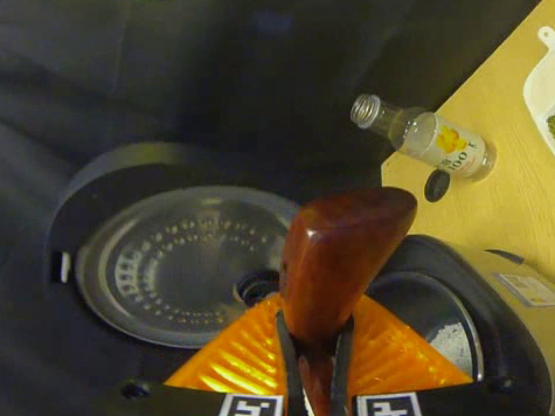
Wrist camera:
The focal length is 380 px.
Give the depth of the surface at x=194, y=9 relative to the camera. Measured from the camera, the surface at x=194, y=9 is 49.3 centimetres away.
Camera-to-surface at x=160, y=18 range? The estimated depth of the surface at x=160, y=18 from the camera is 51.4 centimetres.
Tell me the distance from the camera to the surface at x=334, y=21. As far as I can tell, the surface at x=334, y=21 is 48.6 centimetres from the camera.
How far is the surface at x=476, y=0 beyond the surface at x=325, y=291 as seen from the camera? Depth-wise, the surface at x=476, y=0 exceeds the surface at x=325, y=291 by 31.0 centimetres.
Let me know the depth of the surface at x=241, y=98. The surface at x=241, y=98 sits 63.5 centimetres from the camera.
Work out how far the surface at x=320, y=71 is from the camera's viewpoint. From the lens, the surface at x=320, y=71 is about 56.5 centimetres away.
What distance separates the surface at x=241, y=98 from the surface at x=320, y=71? The distance of the surface at x=241, y=98 from the surface at x=320, y=71 is about 15.7 centimetres.
